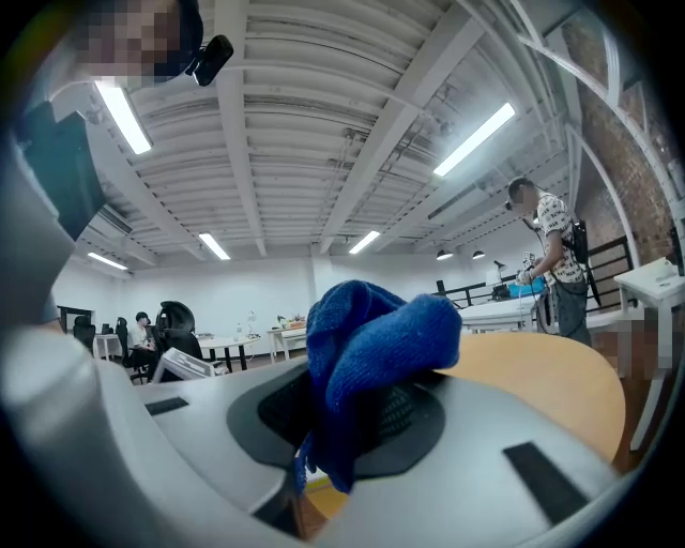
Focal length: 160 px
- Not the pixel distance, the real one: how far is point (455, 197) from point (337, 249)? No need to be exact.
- My estimate is 288 cm.
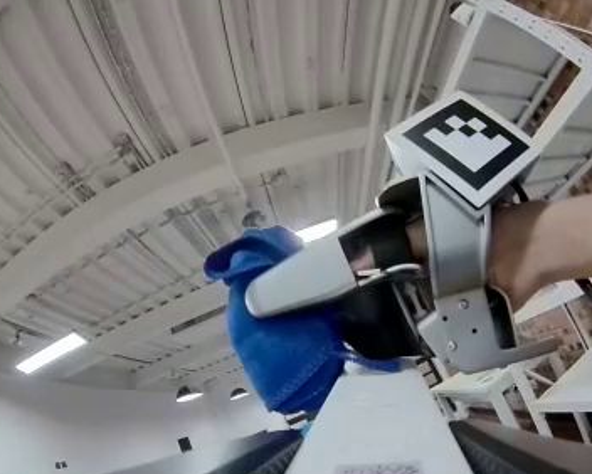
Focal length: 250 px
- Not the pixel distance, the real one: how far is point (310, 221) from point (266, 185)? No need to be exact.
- My estimate is 75 cm.
